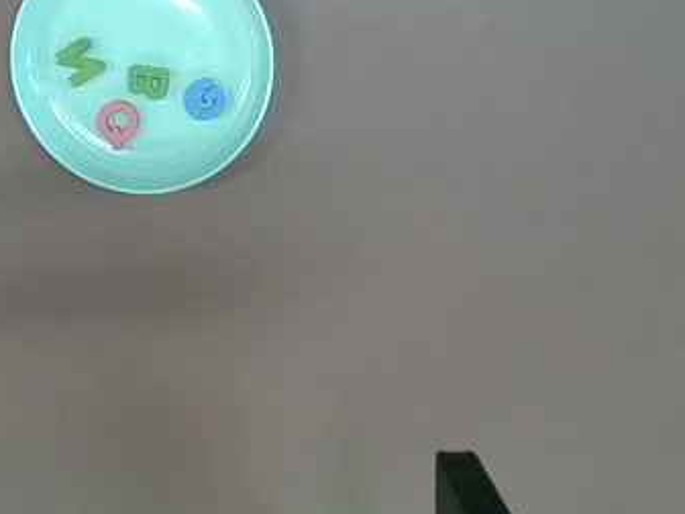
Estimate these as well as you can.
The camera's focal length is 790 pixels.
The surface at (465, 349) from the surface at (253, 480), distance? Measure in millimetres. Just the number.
217
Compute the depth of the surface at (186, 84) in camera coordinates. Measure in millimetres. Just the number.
596
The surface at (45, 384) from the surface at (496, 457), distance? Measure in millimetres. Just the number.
394
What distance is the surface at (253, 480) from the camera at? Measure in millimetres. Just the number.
707
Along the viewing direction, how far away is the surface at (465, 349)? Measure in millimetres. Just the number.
688
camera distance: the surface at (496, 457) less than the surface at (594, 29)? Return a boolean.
False
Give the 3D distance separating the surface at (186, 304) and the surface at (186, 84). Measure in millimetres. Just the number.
183
